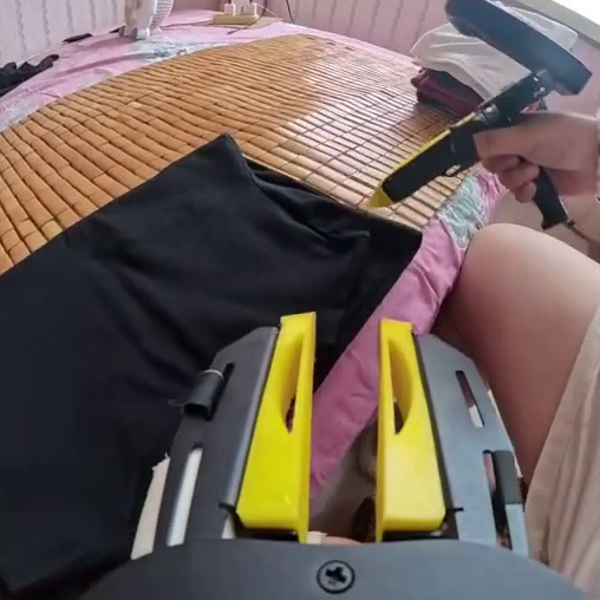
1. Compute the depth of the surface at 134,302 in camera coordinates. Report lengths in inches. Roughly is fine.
Approximately 12 inches.
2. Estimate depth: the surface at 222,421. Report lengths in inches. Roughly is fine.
Approximately 3 inches.
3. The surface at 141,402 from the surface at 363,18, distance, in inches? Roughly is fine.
Approximately 88 inches.
